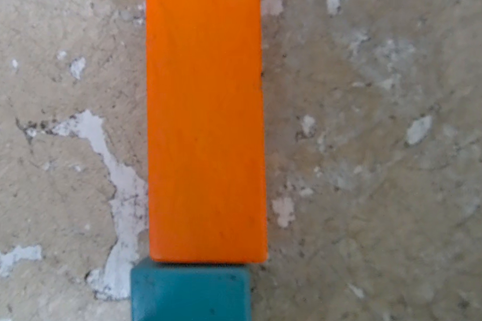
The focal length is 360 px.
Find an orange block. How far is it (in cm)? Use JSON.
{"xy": [208, 187], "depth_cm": 8.8}
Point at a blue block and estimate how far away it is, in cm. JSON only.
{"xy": [189, 303], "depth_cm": 8.5}
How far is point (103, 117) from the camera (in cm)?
10.8
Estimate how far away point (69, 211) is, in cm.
10.9
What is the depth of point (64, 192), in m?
0.109
